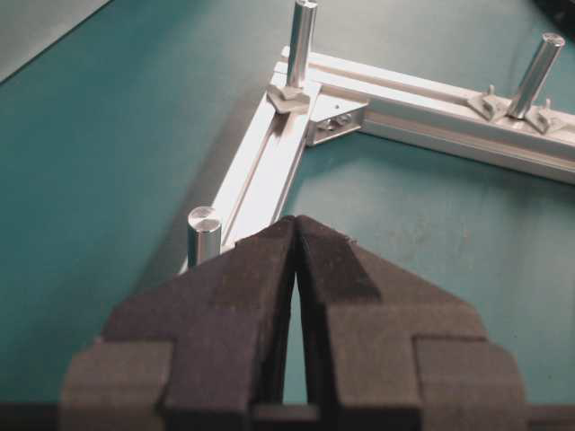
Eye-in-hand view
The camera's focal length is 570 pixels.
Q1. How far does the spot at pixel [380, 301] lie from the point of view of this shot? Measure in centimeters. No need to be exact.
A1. 8 centimeters

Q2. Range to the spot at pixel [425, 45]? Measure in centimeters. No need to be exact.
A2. 46 centimeters

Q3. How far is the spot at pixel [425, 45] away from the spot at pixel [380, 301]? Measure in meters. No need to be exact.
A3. 0.42 meters

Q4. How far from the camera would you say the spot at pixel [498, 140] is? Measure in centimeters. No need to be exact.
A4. 35 centimeters

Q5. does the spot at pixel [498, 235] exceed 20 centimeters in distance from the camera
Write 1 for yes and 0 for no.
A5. 1

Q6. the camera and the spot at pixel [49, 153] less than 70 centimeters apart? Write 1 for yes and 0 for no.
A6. 1

